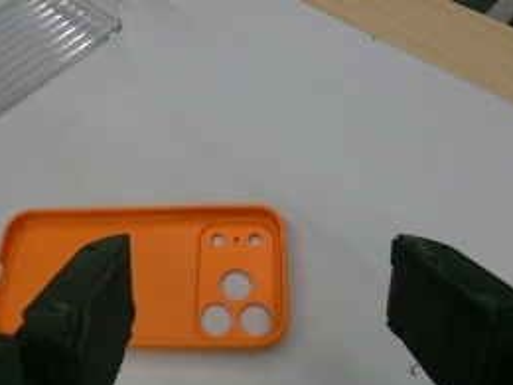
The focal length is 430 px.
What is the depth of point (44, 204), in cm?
25.1
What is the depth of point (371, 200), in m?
0.241
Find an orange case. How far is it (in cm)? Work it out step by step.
Location: (208, 251)
Edge pixels: (134, 208), (134, 346)
Size in the image = 346 - 208 = 138 px
True size ≈ 7.4 cm
Depth = focal length · true size / size in the image = 430 · 7.4 / 138 = 23.1 cm
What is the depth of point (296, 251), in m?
0.230
